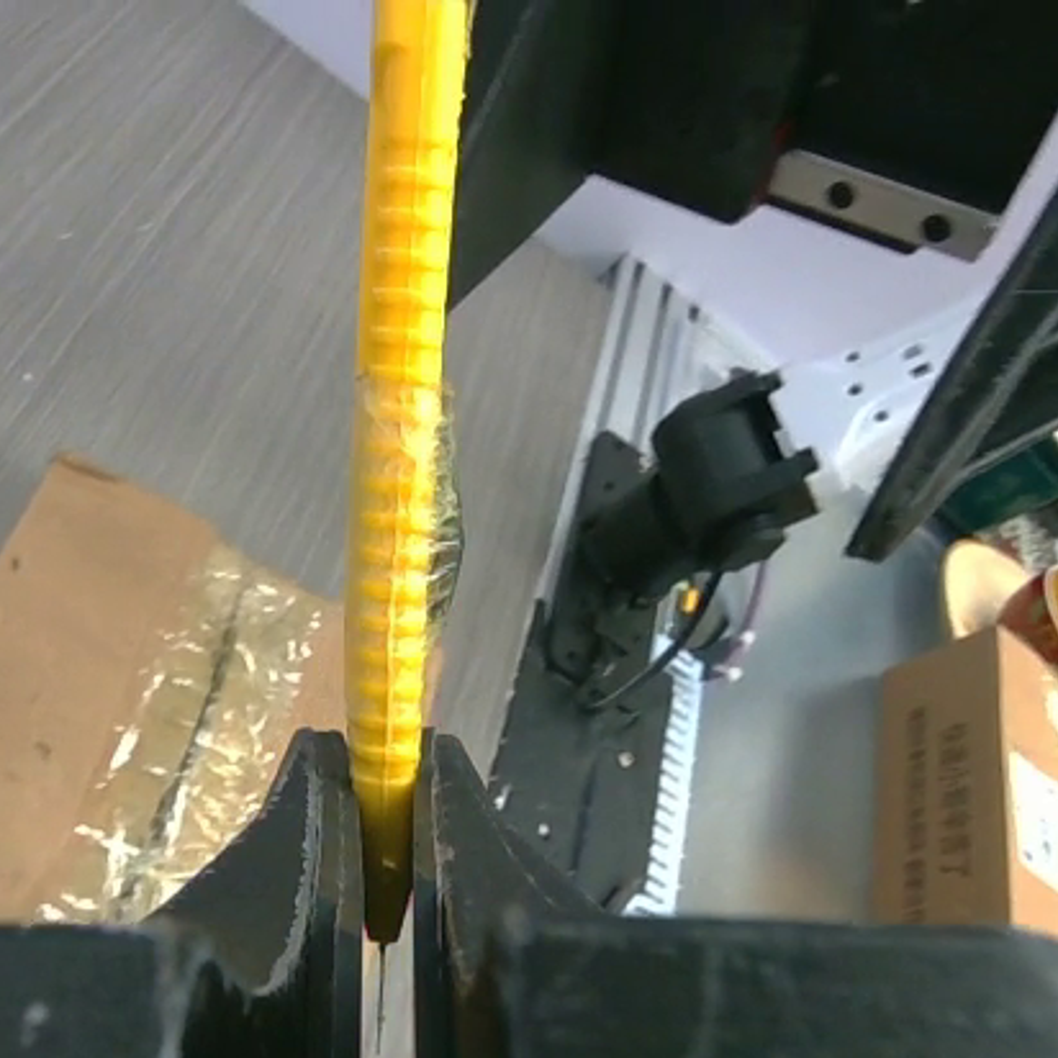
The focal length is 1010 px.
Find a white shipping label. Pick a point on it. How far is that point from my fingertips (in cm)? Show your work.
Where the fingertips would meet: pixel (380, 745), depth ≈ 14.9 cm
White shipping label: pixel (1043, 810), depth ≈ 59.8 cm
Forward = object depth − fingertip depth = 59.8 − 14.9 = 44.9 cm
Right of the fingertips ≈ 38.7 cm
Down from the fingertips ≈ 9.5 cm
Distance = √(forward² + right² + down²) = √(44.9² + 38.7² + 9.5²) = 60.0 cm
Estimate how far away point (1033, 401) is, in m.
0.18
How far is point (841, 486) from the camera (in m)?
0.49
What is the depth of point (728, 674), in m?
0.65
